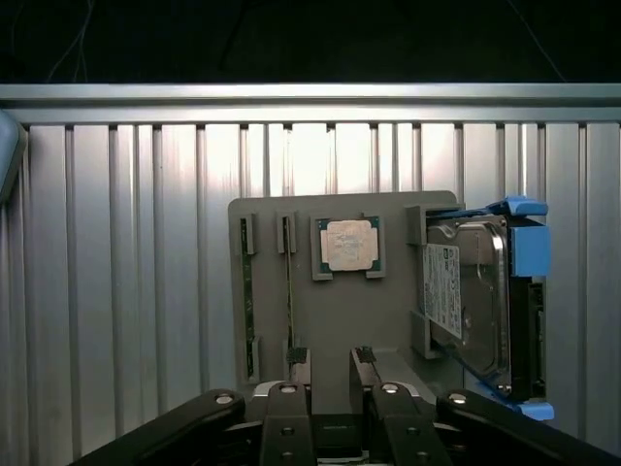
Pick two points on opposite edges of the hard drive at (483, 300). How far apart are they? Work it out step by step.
Real span ≈ 9.9 cm
Endpoints: (481, 216), (485, 383)
Span in the image = √((485 - 481)² + (383 - 216)²) = 167 px
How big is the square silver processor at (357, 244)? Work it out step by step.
Real span ≈ 4.9 cm
Endpoints: (322, 246), (378, 244)
Span in the image = √((378 - 322)² + (246 - 244)²) = 56 px
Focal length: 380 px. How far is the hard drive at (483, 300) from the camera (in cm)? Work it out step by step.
Distance from the camera = focal length × real span / span in the image = 380 × 9.9 / 167 = 22.5 cm
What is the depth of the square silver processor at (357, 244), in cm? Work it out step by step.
Distance from the camera = focal length × real span / span in the image = 380 × 4.9 / 56 = 33.3 cm
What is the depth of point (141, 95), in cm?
34.4
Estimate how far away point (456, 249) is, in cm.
25.3
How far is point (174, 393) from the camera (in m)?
0.348
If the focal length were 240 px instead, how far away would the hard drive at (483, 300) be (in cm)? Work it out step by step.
Distance from the camera = focal length × real span / span in the image = 240 × 9.9 / 167 = 14.2 cm
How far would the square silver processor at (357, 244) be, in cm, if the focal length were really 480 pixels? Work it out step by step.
Distance from the camera = focal length × real span / span in the image = 480 × 4.9 / 56 = 42.0 cm
